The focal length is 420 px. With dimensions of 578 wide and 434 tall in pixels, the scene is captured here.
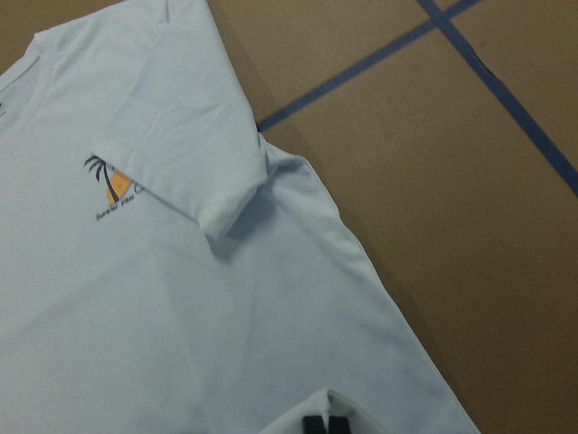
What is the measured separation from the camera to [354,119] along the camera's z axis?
1.050 feet

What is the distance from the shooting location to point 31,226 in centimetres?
37.9

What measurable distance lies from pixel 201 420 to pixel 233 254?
0.377ft

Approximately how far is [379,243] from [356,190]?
0.043m

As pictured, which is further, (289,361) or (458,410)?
(289,361)

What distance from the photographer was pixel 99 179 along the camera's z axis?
0.372 meters

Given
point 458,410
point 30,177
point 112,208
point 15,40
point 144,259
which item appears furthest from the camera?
point 15,40

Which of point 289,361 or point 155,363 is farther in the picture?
point 155,363

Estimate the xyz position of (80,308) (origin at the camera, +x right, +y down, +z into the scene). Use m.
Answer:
(-0.169, 0.075, 0.337)

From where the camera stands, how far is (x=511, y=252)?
261 mm

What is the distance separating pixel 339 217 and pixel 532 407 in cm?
16.0

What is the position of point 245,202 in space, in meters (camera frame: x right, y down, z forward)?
(-0.033, -0.010, 0.308)

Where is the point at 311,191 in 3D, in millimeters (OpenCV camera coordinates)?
(15, -18, 307)

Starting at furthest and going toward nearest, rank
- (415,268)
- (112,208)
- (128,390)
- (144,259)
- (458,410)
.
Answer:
(112,208)
(144,259)
(128,390)
(415,268)
(458,410)

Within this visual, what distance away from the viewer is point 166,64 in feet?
1.262

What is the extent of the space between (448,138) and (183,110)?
0.713ft

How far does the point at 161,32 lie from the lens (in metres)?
0.402

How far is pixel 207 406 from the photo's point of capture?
0.930 ft

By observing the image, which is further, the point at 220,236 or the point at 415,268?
the point at 220,236

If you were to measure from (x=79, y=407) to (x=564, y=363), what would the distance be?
326mm

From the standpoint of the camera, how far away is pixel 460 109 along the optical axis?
0.299 meters

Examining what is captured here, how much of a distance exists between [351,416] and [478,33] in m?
0.285

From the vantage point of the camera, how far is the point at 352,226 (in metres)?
0.295
